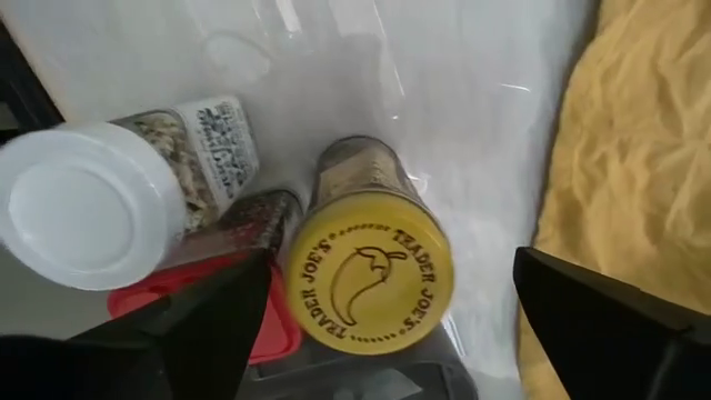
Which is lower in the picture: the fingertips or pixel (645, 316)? pixel (645, 316)
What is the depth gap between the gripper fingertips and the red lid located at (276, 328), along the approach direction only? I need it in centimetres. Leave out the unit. 1.8
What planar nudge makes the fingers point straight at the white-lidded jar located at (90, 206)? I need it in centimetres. left by 8.0 and up by 2.2
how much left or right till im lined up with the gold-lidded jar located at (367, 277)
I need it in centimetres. left by 0.9
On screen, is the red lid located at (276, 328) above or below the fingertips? below
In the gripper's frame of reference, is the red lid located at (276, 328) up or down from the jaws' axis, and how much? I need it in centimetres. down by 4.0
